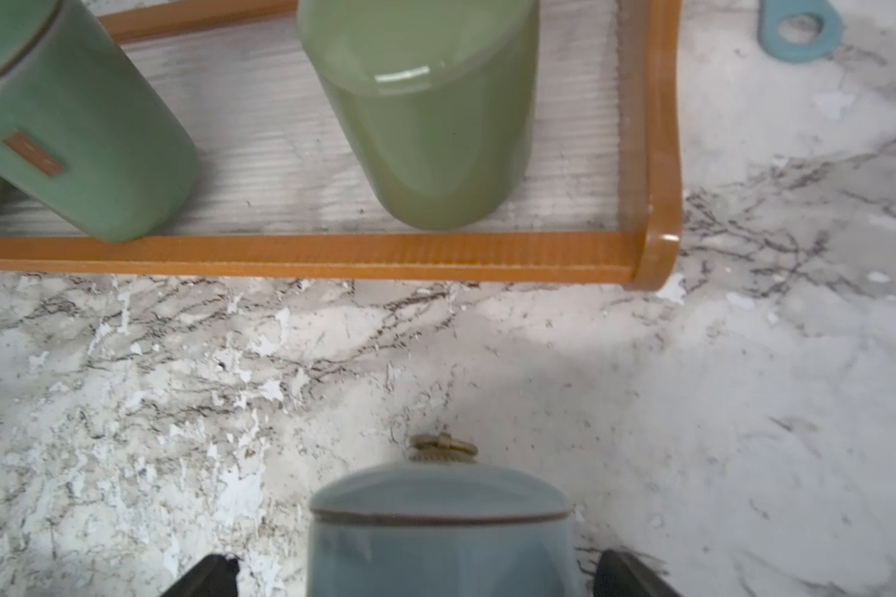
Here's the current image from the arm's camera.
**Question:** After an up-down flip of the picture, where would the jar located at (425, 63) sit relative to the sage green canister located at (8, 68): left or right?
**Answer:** Right.

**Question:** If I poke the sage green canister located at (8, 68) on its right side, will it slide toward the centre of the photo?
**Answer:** No.

